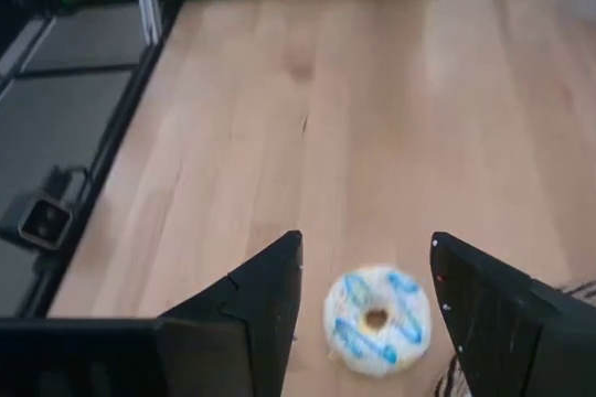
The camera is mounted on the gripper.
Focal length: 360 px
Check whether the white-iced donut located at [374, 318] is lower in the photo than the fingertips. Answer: Yes.
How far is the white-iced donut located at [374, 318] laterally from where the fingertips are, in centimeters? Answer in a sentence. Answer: Lining my fingers up with the white-iced donut located at [374, 318] takes a sideways move of 2.0 cm right.
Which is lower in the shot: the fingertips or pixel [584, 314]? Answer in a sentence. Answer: In the shot, pixel [584, 314] appears lower than the fingertips.
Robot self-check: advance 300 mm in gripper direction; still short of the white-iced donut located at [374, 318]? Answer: No.
